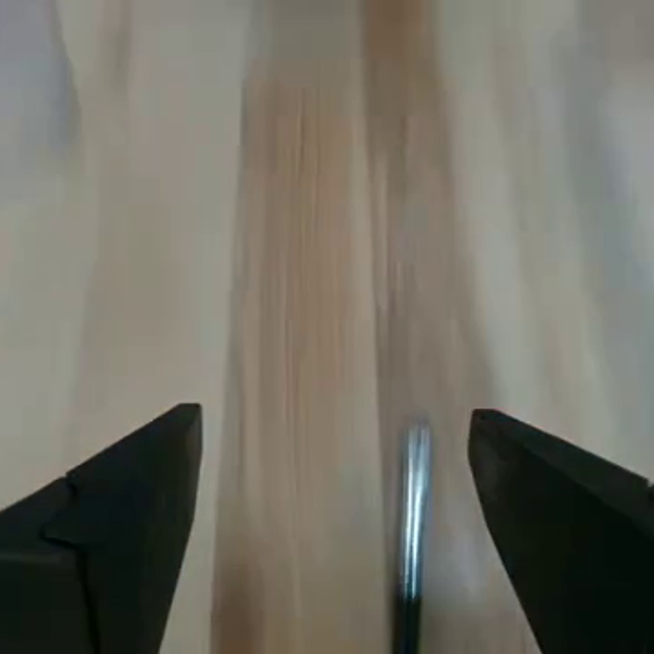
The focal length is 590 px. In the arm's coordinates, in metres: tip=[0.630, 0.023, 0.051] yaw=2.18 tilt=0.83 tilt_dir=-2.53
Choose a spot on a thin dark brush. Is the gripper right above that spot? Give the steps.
Thin dark brush: at (411, 525)
Where the gripper would land: (324, 492)
Offset right in the image: about 0.023 m
Offset up in the image: about -0.009 m
Image right, in the arm's axes = (cos(yaw), sin(yaw)) = (cos(2.18), sin(2.18)) = (-0.572, 0.820)
Image up, in the arm's axes = (-sin(yaw), cos(yaw)) = (-0.820, -0.572)
Move = offset right * image right + offset up * image up = 0.023 * (-0.572, 0.820) + (-0.009) * (-0.820, -0.572) = (-0.006, 0.024) m
Goal = tip + move = (0.630, 0.023) + (-0.006, 0.024) = (0.624, 0.047) m
Length of the move = sqrt((-0.006)^2 + 0.024^2) = 0.025 m
Lined up (within 0.02 m)? 0.025 >= 0.02, so no
